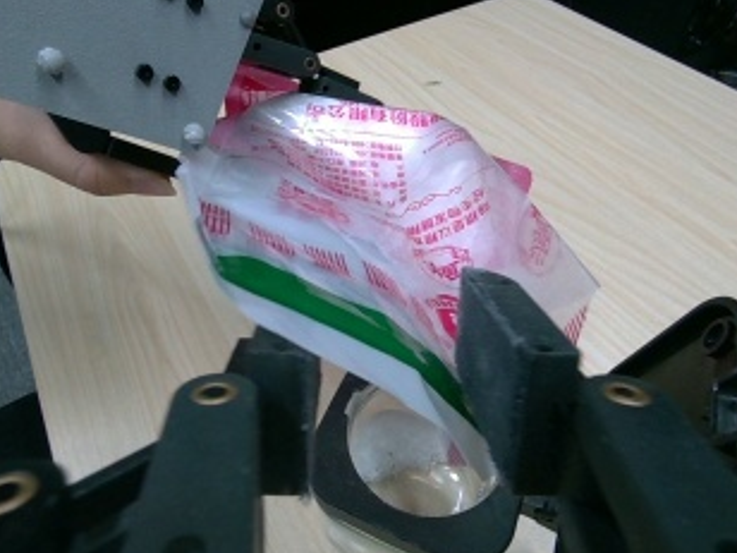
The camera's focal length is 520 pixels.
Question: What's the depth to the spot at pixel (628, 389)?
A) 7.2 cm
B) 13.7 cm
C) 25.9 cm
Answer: A

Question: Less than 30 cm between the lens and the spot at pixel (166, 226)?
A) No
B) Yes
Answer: A

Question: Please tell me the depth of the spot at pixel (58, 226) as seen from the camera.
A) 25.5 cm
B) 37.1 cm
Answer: B

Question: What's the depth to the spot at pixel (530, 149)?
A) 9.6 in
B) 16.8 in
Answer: B

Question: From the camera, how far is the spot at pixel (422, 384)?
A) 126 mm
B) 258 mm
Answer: A

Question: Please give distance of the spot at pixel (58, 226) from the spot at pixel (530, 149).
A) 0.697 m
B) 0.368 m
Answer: B

